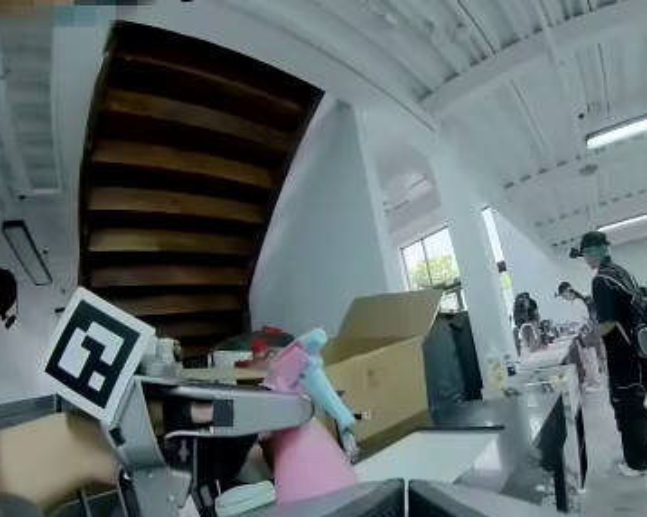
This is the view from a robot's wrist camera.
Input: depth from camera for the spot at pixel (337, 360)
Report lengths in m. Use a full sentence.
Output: The estimated depth of the spot at pixel (337, 360) from the camera is 1.20 m.
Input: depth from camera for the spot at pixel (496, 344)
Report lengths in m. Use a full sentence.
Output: The estimated depth of the spot at pixel (496, 344) from the camera is 1.50 m.
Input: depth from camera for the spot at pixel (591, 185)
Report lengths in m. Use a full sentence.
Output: The estimated depth of the spot at pixel (591, 185) from the camera is 2.57 m.
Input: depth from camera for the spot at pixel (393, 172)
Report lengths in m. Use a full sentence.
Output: The estimated depth of the spot at pixel (393, 172) from the camera is 2.70 m.
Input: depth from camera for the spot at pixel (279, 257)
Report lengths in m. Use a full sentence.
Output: The estimated depth of the spot at pixel (279, 257) from the camera is 2.10 m.
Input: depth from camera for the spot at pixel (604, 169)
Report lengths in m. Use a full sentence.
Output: The estimated depth of the spot at pixel (604, 169) from the camera is 2.06 m.
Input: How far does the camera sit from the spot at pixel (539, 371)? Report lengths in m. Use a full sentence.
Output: The depth at the spot at pixel (539, 371) is 1.08 m.
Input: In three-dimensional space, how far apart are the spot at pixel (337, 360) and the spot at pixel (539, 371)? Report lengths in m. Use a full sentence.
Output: The vector from the spot at pixel (337, 360) to the spot at pixel (539, 371) has a length of 1.12 m.
